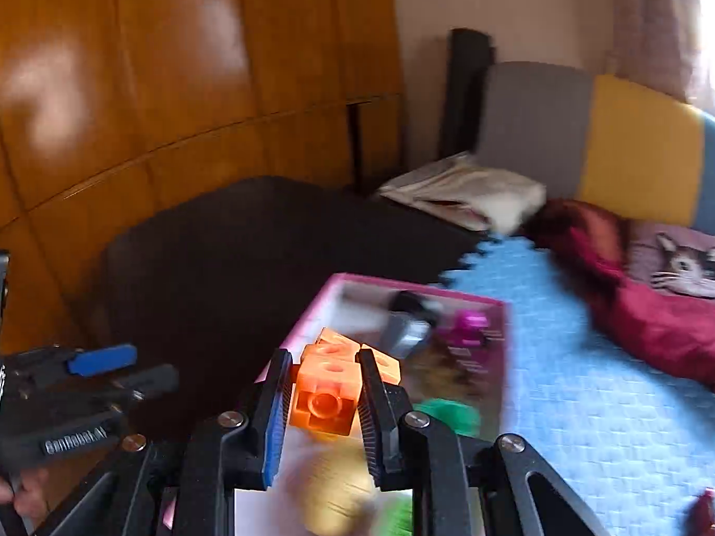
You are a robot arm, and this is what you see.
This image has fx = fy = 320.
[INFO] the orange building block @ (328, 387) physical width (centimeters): 2.1
